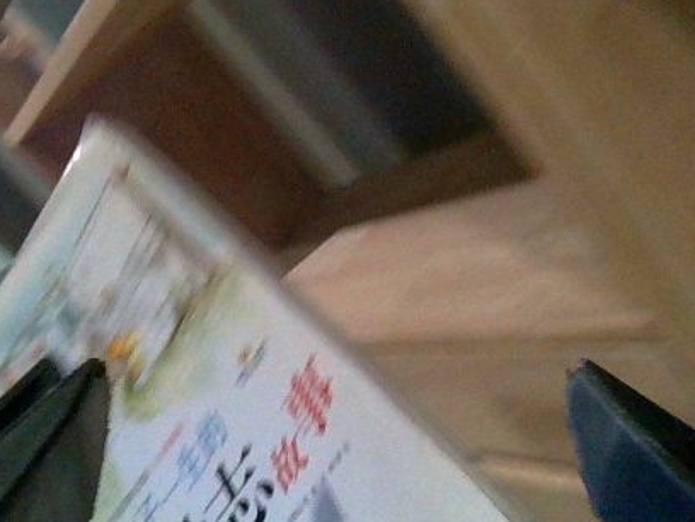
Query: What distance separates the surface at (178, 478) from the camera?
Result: It's about 190mm away.
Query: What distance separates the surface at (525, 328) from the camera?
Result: It's about 470mm away.
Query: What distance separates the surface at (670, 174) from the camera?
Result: It's about 344mm away.
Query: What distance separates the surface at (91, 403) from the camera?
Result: It's about 90mm away.
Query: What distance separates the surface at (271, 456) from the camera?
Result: It's about 174mm away.
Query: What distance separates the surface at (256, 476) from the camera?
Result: It's about 176mm away.
